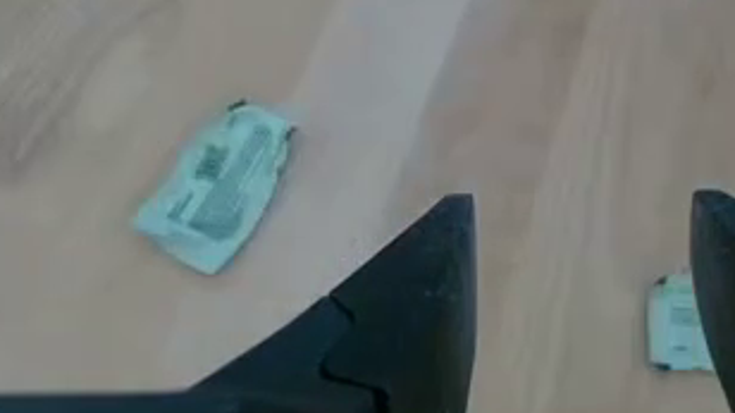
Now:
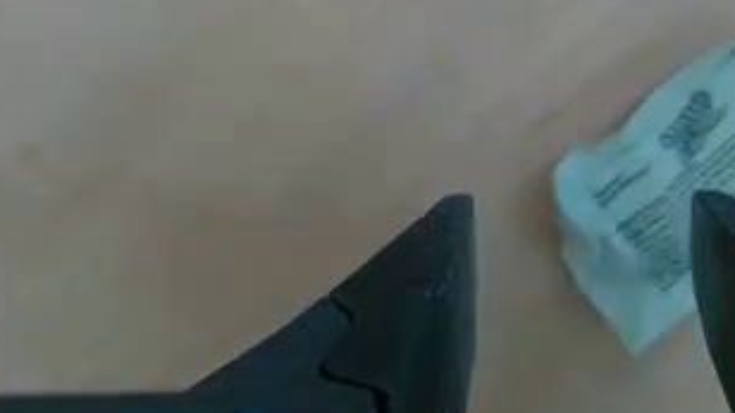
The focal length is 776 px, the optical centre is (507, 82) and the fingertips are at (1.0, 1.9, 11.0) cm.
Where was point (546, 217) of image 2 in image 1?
[147, 238]
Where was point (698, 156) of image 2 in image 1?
[220, 175]
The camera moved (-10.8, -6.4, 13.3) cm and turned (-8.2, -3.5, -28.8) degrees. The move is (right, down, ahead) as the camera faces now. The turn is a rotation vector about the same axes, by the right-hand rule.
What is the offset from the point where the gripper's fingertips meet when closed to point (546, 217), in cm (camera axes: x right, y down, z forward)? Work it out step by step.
Match in image 1: (147, 238)
Lens distortion: small
Without the rotation = (147, 238) rotated by (8.2, 3.5, 28.8) degrees = (199, -48)
Disparity in x = 199 − 546 = -347 px
Pixels from centre = 199 − 507 = -308 px
Depth = (focal length × move right − pixels from centre × move ahead) / disparity = (776 × (-10.8) − (-308) × 13.3) / (-347) = (-8380.8 − (-4096.4)) / (-347) = -4284.4 / (-347) = 12.3 cm
Right of the camera = (x − centre x) × depth / focal length = (546 − 507) × 12.3 / 776 = 0.6 cm
Down from the camera = (y − centre y) × depth / focal length = (217 − 82) × 12.3 / 776 = 2.1 cm
Offset = (right, down, depth) − fingertips = (0.6, 2.1, 12.3) − (1.0, 1.9, 11.0) = (-0.4, 0.2, 1.3) cm
If I closed now, would that point be between the fingertips? maybe
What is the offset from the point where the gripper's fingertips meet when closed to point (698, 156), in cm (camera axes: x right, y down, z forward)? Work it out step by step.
Match in image 1: (220, 175)
Lens distortion: small
Without the rotation = (220, 175) rotated by (8.2, 3.5, 28.8) degrees = (288, -68)
Disparity in x = 288 − 698 = -410 px
Pixels from centre = 288 − 507 = -219 px
Depth = (focal length × move right − pixels from centre × move ahead) / disparity = (776 × (-10.8) − (-219) × 13.3) / (-410) = (-8380.8 − (-2912.7)) / (-410) = -5468.1 / (-410) = 13.3 cm
Right of the camera = (x − centre x) × depth / focal length = (698 − 507) × 13.3 / 776 = 3.3 cm
Down from the camera = (y − centre y) × depth / focal length = (156 − 82) × 13.3 / 776 = 1.3 cm
Offset = (right, down, depth) − fingertips = (3.3, 1.3, 13.3) − (1.0, 1.9, 11.0) = (2.3, -0.6, 2.3) cm
If I closed now, would that point be between the fingertips? no
